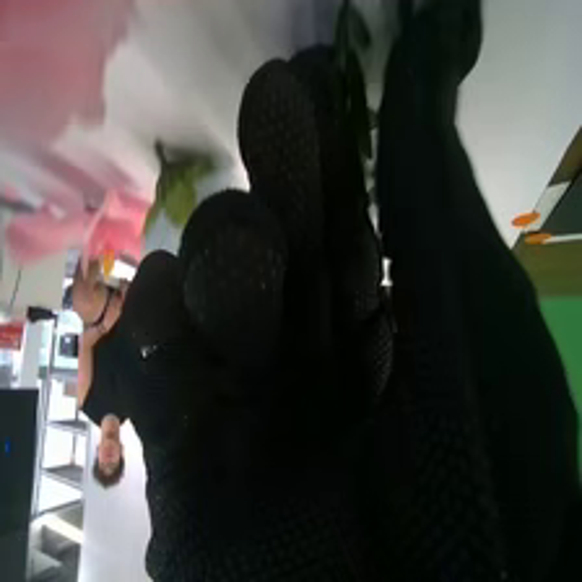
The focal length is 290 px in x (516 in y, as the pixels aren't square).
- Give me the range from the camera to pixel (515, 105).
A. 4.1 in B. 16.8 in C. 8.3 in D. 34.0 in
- A.
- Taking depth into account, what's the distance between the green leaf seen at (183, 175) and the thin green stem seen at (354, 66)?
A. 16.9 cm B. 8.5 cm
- B.
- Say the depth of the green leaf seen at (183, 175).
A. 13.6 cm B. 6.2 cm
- A.
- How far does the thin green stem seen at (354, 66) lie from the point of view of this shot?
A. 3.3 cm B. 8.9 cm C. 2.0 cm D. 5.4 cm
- B.
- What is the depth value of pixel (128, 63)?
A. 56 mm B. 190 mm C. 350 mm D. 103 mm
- D.
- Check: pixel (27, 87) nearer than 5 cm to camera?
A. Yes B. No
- B.
